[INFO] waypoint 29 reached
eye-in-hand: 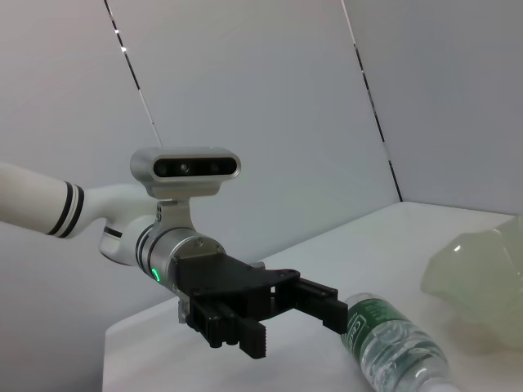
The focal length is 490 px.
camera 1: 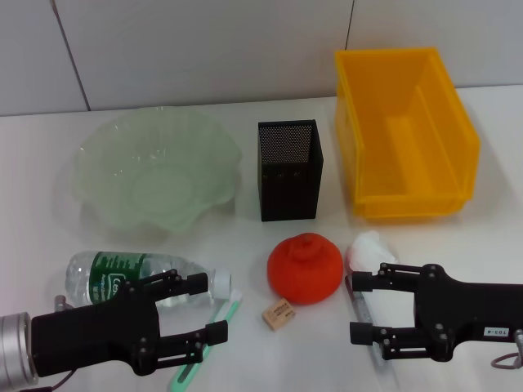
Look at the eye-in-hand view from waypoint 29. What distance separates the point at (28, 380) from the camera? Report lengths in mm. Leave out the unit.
829
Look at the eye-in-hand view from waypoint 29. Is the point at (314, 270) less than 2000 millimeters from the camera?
Yep.
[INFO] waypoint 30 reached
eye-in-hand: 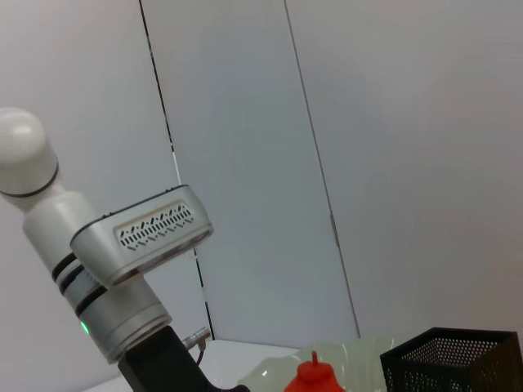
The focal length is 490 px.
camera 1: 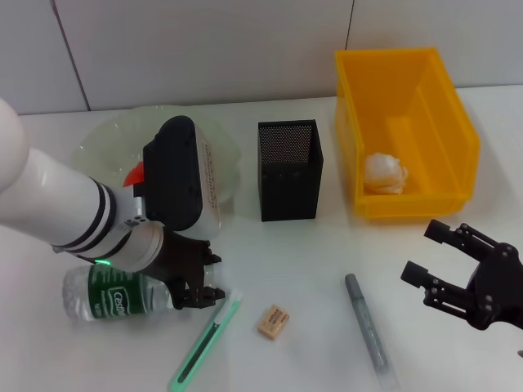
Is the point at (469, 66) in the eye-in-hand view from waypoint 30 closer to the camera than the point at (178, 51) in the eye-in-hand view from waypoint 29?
Yep.
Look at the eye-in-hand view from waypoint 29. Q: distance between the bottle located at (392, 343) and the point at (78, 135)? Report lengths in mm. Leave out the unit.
633
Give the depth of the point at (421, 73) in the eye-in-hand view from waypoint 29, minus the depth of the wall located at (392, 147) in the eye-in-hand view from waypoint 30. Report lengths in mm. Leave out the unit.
165
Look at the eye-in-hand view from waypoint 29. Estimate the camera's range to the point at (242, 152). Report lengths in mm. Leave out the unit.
900
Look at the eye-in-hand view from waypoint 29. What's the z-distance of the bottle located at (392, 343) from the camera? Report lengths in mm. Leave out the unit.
390
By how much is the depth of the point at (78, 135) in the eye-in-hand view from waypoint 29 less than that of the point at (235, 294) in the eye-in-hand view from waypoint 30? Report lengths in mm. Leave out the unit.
127
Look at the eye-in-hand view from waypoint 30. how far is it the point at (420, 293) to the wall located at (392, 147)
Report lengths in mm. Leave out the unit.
188
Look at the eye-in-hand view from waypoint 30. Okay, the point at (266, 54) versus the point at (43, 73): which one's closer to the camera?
point at (266, 54)
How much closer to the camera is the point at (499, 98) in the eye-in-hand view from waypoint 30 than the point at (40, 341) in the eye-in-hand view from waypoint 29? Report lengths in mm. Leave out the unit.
310
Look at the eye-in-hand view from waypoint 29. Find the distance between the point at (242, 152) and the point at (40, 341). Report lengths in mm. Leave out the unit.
467
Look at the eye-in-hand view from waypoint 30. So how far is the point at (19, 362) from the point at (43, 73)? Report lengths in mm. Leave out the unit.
501
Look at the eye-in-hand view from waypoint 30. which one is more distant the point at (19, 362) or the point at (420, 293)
point at (19, 362)
